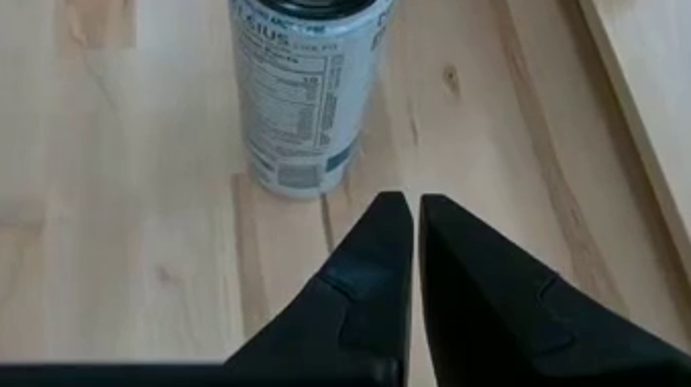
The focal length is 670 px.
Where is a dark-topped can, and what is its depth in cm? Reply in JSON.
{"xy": [310, 41], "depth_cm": 20.7}
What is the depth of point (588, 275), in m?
0.334
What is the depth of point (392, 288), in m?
0.072
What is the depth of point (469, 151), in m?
0.358
